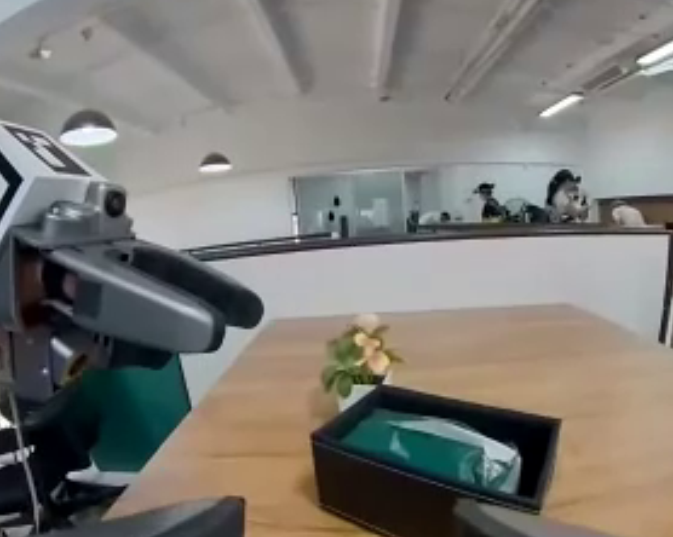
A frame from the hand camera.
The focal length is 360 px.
Find the box. Give the pixel, then the depth in centimeters. Answer: (403, 506), 27 cm
Work out how far pixel (545, 313) is from the camera's viewpoint. Roughly is fine. Reply in plain English. Answer: The depth at pixel (545, 313) is 103 cm.
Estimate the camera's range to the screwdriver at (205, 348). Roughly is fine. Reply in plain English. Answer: This image doesn't seem to have a screwdriver in it.
Which is the more faraway one, pixel (560, 337) or pixel (265, 134)? Reply in plain English. Answer: Of the pair pixel (560, 337) and pixel (265, 134), the one farther out is pixel (265, 134).
